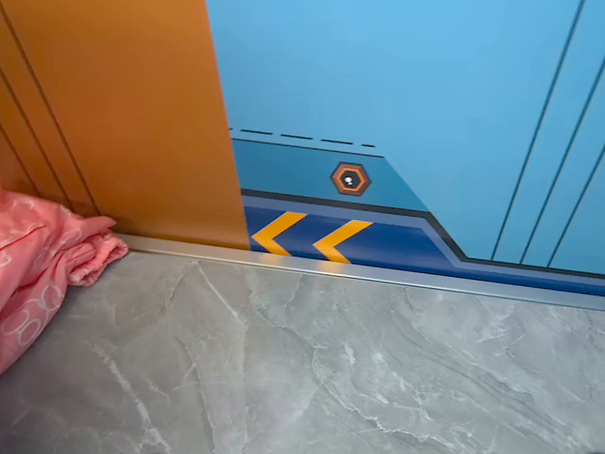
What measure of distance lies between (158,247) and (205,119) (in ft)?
0.612

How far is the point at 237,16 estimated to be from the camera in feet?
1.308

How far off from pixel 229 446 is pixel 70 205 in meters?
0.390

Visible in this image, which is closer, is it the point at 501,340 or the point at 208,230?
the point at 501,340

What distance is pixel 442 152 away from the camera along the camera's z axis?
0.429m

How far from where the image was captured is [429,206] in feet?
1.565

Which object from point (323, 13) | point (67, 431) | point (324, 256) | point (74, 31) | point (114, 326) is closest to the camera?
point (323, 13)

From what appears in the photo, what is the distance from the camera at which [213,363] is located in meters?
0.450

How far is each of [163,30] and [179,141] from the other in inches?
4.52

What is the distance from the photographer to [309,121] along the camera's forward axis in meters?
0.446

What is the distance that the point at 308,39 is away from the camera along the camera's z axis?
393mm

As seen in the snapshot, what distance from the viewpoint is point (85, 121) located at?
0.517m

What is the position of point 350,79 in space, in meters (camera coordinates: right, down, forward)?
(0.049, -0.135, 0.407)

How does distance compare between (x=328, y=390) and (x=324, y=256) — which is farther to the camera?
(x=324, y=256)

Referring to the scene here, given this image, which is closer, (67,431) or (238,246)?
(67,431)

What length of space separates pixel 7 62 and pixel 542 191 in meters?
0.583

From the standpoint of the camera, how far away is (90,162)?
1.828ft

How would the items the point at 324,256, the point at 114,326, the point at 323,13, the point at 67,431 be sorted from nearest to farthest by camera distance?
1. the point at 323,13
2. the point at 67,431
3. the point at 114,326
4. the point at 324,256

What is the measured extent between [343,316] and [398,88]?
9.58 inches

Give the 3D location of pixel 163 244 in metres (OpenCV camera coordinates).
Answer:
(-0.176, 0.022, 0.586)

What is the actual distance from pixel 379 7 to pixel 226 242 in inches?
13.78

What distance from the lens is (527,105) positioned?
374mm

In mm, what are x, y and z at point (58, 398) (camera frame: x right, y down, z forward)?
(-226, 154, 439)
